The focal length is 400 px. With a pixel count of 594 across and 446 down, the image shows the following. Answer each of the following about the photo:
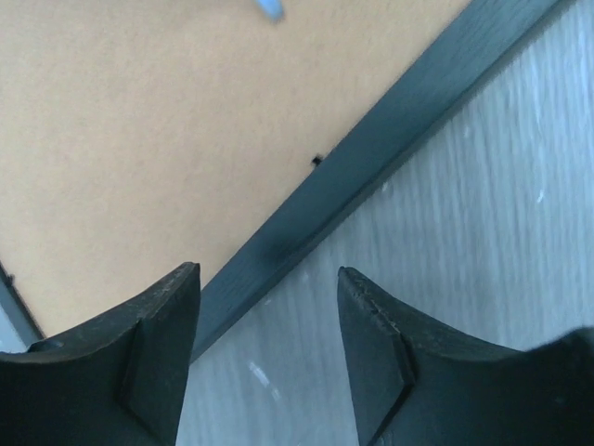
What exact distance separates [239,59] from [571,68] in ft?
0.379

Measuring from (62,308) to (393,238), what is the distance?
0.654 ft

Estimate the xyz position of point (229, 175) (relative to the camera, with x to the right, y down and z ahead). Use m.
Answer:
(-0.029, -0.021, 0.172)

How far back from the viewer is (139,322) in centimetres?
8.6

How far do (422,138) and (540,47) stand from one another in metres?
0.045

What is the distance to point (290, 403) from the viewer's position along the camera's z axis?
19.5cm

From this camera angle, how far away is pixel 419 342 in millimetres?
77

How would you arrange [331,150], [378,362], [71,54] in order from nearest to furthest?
[378,362]
[331,150]
[71,54]

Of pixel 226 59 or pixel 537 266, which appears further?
pixel 226 59

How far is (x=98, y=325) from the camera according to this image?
0.279ft

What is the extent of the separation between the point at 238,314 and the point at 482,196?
11.8cm

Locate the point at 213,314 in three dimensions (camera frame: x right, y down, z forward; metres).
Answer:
(-0.039, 0.043, 0.185)

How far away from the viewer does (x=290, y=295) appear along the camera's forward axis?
0.612 ft

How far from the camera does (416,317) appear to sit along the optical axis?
0.312 feet

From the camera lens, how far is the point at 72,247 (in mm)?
221

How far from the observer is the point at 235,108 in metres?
0.166

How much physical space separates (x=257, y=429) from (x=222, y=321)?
0.065 m

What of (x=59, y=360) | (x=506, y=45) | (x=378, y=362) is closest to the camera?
(x=59, y=360)

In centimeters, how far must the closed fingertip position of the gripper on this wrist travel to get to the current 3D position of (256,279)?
2.6

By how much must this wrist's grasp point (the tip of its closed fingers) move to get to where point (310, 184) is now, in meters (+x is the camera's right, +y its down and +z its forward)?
(0.016, -0.034, 0.008)

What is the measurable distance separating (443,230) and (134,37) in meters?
0.160

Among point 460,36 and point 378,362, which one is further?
point 460,36

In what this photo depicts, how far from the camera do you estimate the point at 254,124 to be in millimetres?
163

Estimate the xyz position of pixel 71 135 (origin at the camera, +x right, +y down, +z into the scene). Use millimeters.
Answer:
(-122, -47, 209)

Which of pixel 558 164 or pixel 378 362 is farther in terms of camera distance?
pixel 558 164

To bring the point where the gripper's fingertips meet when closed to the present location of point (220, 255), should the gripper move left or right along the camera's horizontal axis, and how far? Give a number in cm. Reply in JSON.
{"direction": "left", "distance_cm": 2.4}

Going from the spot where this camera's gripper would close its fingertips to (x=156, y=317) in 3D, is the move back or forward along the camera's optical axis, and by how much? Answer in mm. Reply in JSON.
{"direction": "back", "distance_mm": 57}
